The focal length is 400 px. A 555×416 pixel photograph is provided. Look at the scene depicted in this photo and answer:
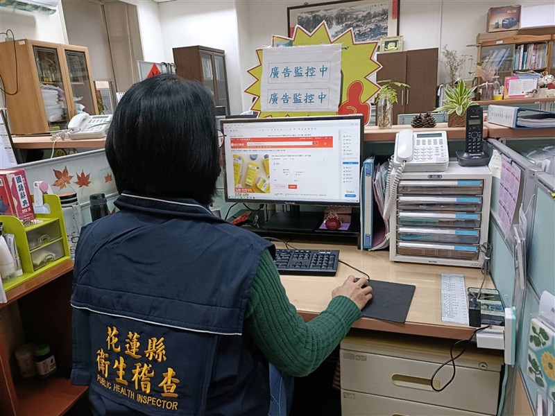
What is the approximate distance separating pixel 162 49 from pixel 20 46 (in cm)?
241

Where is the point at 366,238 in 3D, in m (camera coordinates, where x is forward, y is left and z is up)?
(1.47, -0.33, -0.11)

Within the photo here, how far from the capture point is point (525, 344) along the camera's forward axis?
2.58 feet

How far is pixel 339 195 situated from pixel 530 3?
185 inches

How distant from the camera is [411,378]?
3.61 ft

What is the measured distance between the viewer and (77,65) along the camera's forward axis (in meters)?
4.06

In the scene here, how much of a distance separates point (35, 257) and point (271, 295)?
0.94m

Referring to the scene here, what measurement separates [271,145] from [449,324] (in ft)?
2.90

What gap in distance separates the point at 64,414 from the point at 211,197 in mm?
1095

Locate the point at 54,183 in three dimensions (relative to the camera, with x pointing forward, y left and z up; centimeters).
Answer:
(149, 84, 9)

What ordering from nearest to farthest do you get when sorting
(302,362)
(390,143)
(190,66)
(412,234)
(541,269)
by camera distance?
(541,269), (302,362), (412,234), (390,143), (190,66)

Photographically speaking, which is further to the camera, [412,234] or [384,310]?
[412,234]

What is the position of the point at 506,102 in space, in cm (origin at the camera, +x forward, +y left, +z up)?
(420, -243, 112)

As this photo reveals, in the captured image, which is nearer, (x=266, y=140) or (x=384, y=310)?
(x=384, y=310)

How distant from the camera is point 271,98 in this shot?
1.65m

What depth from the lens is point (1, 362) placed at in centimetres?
107

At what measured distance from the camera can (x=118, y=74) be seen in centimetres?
535

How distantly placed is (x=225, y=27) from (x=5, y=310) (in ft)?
15.8

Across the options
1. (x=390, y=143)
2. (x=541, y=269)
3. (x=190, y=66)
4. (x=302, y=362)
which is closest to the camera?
(x=541, y=269)

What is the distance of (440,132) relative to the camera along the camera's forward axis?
138 cm

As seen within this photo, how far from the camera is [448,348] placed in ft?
3.46

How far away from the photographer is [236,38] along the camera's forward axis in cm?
537

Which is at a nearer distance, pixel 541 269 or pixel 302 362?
pixel 541 269
